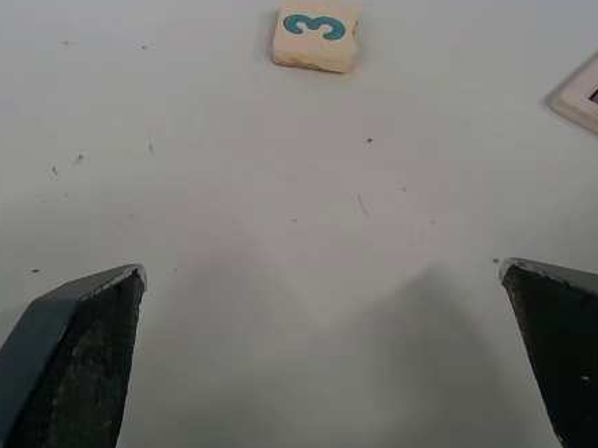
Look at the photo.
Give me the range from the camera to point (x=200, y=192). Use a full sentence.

Point (x=200, y=192) lies at roughly 13.0 cm from the camera.

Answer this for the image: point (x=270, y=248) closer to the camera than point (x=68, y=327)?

No.

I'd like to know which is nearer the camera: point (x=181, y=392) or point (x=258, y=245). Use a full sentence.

Of point (x=181, y=392) and point (x=258, y=245), the shallower in depth is point (x=181, y=392).

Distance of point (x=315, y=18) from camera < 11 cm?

No.

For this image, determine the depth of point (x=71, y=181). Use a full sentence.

From where the picture was taken, point (x=71, y=181) is about 12.7 cm away.

